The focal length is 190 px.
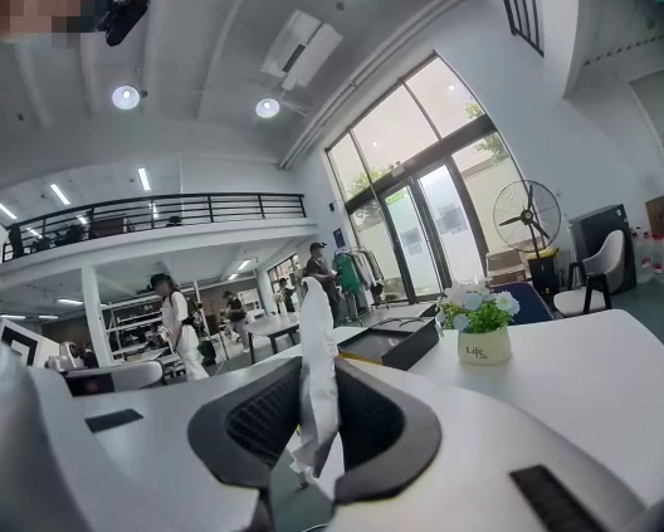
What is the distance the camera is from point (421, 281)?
11.670 feet

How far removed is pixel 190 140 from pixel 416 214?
5674mm

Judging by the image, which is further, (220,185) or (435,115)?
(220,185)

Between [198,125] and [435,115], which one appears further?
[198,125]

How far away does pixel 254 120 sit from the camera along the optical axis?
4292mm

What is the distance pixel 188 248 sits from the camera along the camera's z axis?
3.181m

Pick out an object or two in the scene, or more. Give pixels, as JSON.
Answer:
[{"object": "crumpled white sheet", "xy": [318, 350]}]

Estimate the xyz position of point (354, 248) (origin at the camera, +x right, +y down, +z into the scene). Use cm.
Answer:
(48.4, -38.7, 415.4)

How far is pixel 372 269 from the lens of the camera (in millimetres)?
3735

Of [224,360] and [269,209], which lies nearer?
[224,360]

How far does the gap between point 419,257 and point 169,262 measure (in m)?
5.583

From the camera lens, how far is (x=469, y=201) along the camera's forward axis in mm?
2661

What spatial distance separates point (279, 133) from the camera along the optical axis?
503.3 centimetres

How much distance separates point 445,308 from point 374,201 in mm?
4011

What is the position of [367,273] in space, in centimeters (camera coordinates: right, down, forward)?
(68.3, 14.3, 360.2)

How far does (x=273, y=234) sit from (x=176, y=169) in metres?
3.181

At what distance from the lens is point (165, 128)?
322.1 cm

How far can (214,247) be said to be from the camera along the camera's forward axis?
3.735 metres
